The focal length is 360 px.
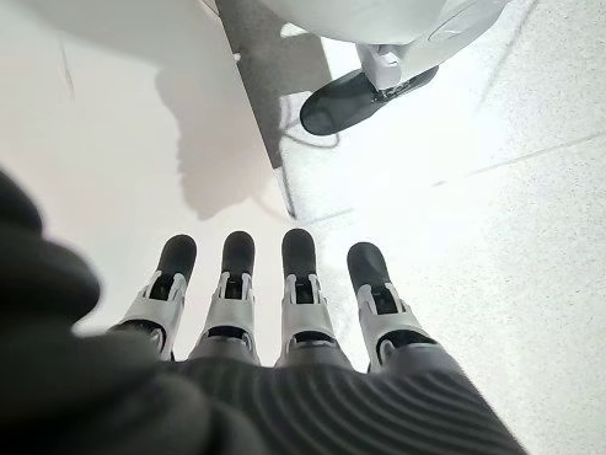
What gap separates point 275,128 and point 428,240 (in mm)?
302

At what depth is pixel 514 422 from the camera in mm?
661

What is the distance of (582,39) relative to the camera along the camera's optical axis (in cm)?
55.7

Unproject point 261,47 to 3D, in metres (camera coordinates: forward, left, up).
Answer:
(0.585, 0.067, 0.280)

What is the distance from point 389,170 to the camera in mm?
607

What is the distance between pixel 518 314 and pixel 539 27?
0.41 metres

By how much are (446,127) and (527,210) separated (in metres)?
0.17

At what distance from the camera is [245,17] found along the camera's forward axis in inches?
22.80

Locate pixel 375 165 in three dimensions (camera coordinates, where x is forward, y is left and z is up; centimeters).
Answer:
(60.8, -11.0, 9.6)

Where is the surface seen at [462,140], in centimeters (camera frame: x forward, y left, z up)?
(59.1, -22.8, 12.5)

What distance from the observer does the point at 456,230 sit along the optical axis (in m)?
0.62

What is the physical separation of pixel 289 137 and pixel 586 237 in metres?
0.46

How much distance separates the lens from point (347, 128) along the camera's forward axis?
0.59 meters

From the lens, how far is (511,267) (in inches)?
24.33

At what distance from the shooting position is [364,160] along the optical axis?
608mm

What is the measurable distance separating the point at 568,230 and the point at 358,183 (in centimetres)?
30.2

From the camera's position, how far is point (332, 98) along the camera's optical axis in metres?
0.56

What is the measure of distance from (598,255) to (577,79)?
249 millimetres
